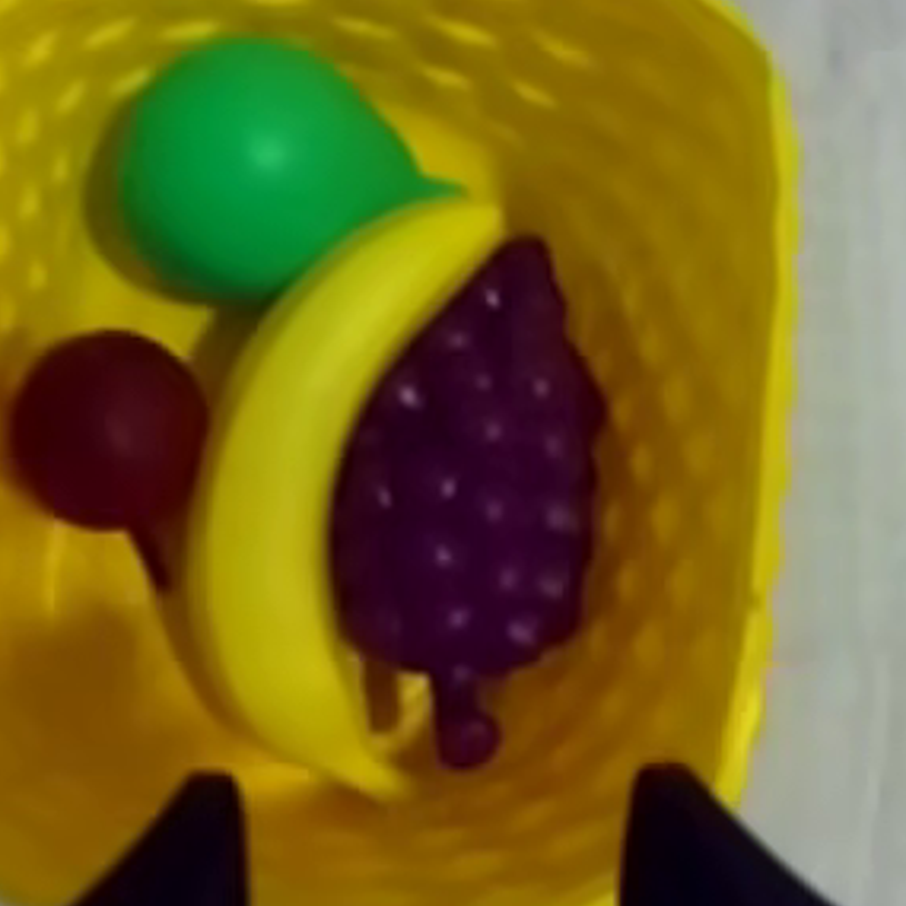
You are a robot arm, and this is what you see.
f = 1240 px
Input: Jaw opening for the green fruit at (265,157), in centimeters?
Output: Close to 6.8 centimeters.
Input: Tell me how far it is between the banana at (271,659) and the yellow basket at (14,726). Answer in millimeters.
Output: Looks like 62 millimeters.
